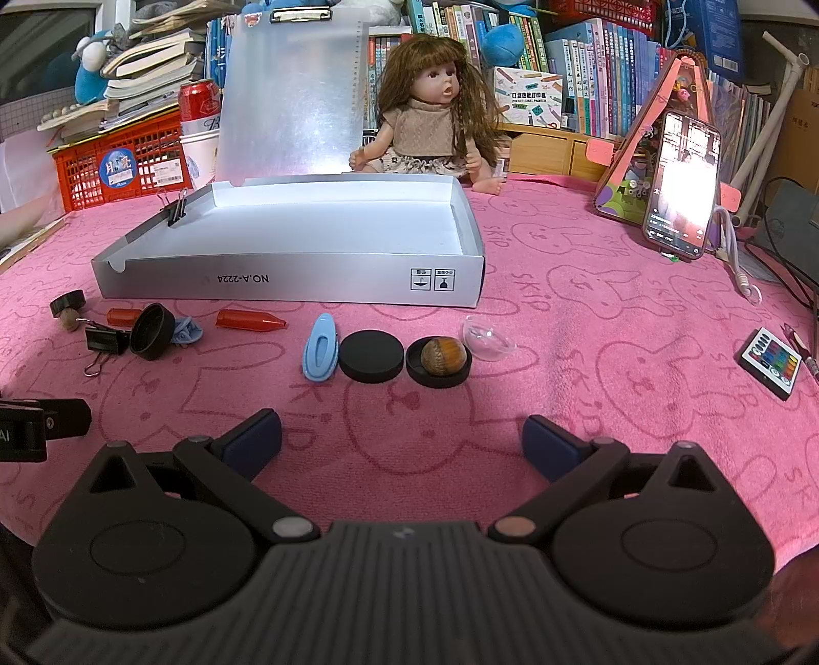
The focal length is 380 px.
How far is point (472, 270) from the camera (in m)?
0.224
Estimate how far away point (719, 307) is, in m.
0.257
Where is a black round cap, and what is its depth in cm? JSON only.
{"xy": [152, 331], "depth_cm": 19.3}
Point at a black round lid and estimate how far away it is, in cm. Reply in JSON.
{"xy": [371, 356], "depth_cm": 19.1}
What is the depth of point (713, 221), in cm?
34.6
